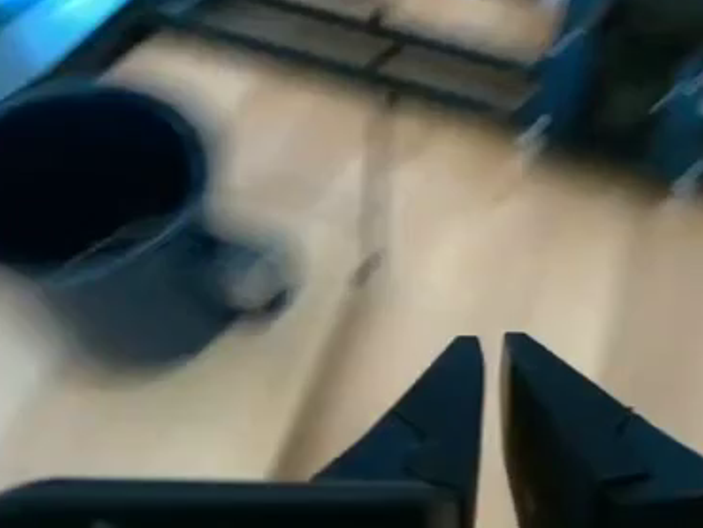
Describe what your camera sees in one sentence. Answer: A blurry view of a dark mug on a light wooden surface, with black gripper fingers at the bottom and dark bars and other dark equipment along the top.
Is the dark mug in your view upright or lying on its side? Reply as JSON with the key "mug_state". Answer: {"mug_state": "upright"}
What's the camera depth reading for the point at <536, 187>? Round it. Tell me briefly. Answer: Depth: 41 cm.
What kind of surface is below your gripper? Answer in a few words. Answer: A light wooden surface
